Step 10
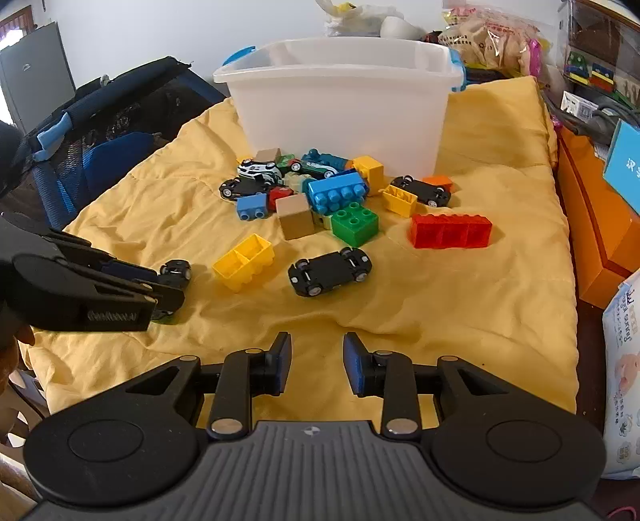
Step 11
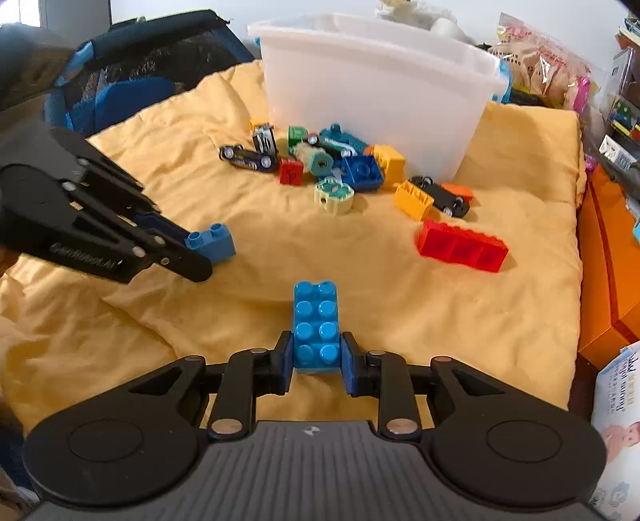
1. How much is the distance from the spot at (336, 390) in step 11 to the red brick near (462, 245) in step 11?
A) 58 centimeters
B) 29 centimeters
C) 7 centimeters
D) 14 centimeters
D
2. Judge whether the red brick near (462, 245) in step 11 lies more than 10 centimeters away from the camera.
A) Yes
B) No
A
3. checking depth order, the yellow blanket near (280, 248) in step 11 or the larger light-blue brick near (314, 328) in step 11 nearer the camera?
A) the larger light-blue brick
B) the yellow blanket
A
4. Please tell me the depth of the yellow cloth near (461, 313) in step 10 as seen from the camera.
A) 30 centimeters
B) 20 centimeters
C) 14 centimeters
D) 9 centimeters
B
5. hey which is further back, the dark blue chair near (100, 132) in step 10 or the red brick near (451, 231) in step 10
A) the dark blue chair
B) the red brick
A
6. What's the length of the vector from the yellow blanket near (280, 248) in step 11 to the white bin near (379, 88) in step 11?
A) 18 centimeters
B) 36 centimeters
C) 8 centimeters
A
